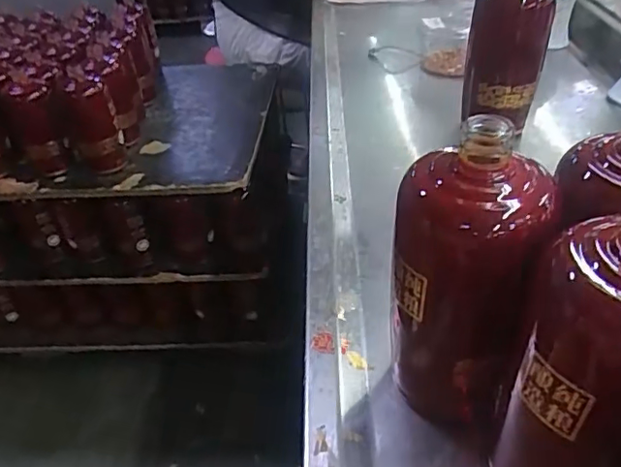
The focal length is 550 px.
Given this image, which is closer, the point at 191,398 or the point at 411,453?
the point at 411,453

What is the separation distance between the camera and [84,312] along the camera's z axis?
1241 millimetres

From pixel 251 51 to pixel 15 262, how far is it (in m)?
0.889

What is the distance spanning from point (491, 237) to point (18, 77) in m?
0.933

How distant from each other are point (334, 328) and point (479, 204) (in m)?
0.190

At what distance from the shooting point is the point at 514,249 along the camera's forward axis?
0.269 m

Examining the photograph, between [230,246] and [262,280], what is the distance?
0.316ft

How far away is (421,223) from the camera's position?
290 millimetres

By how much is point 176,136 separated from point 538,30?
0.729 m

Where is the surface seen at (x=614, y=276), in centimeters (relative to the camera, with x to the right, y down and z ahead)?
(12.2, 1.7, 21.9)

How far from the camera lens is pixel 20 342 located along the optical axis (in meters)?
1.252

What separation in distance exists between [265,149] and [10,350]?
818 mm

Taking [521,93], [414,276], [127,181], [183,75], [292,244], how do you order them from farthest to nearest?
[183,75] > [292,244] > [127,181] > [521,93] > [414,276]

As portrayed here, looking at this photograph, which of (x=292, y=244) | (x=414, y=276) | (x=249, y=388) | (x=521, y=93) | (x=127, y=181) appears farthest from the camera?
(x=249, y=388)

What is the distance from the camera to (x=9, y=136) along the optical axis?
97.5 centimetres

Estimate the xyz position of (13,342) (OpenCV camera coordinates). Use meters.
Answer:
(-0.681, 0.250, 1.252)

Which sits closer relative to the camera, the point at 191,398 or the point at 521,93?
the point at 521,93

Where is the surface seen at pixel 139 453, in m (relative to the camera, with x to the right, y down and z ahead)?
(-0.353, 0.456, 1.128)

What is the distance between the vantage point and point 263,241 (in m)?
1.059

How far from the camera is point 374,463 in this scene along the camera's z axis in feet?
1.082

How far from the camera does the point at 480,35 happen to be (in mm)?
678

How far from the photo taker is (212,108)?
3.896 feet
